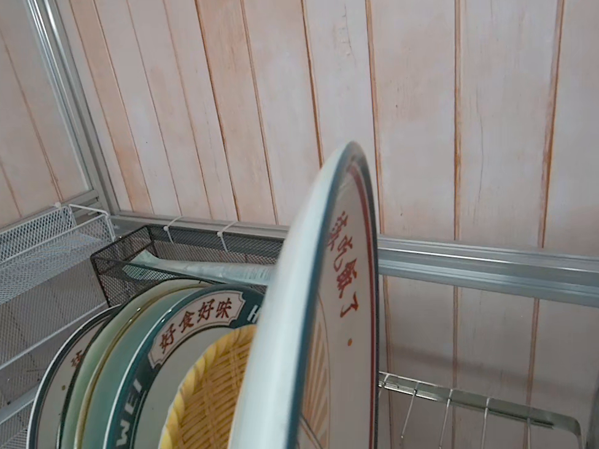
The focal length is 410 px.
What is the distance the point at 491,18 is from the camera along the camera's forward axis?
369mm

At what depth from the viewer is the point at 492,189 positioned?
41.1cm

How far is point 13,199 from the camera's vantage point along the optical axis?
586mm

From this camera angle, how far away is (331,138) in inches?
18.60

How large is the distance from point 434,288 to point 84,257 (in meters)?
0.456

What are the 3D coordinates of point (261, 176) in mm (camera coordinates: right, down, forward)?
(-55, -57, 540)

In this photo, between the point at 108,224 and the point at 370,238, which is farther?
the point at 108,224

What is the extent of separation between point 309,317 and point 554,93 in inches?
14.50

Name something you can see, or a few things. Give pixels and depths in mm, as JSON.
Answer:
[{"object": "held plate", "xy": [280, 402], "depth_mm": 61}]

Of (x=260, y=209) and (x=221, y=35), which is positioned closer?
(x=221, y=35)

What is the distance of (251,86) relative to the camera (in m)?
0.500

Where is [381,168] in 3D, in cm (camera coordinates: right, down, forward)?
(8.0, -5.3, 45.7)

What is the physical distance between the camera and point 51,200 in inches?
24.97

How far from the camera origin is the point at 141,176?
65.9cm

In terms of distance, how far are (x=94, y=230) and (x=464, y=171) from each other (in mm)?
468

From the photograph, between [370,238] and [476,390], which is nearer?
[370,238]

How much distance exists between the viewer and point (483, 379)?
1.571 ft

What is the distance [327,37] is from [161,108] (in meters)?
0.270
